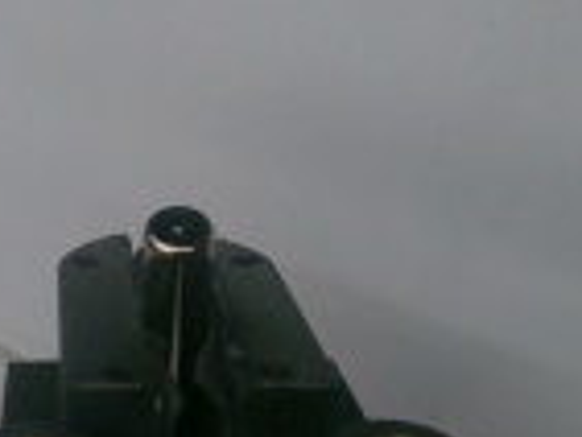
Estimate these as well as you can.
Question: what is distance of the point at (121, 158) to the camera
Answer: about 6.4 in

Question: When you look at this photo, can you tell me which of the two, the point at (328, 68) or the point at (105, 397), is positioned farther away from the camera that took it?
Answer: the point at (328, 68)

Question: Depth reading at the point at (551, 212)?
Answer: about 5.9 in

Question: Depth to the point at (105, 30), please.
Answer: about 7.1 in

